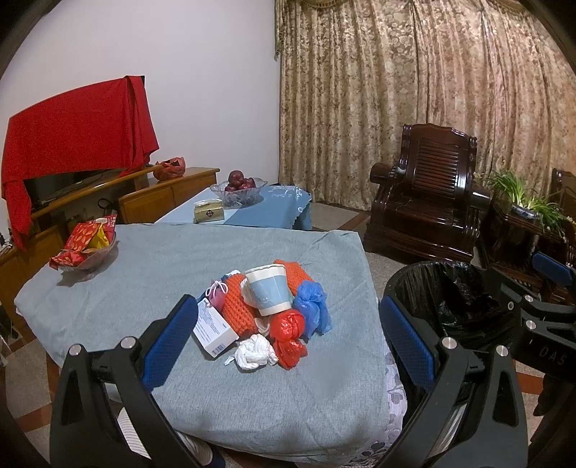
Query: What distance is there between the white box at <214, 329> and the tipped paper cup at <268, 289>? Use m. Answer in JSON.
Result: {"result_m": 0.107}
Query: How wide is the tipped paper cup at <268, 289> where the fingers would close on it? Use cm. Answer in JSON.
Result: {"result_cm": 5.7}
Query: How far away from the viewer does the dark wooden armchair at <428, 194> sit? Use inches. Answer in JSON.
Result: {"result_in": 61.9}
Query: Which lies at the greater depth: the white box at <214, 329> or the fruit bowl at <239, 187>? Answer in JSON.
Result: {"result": "fruit bowl"}
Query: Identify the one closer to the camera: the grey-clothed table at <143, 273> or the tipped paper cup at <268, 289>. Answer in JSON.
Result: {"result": "tipped paper cup"}
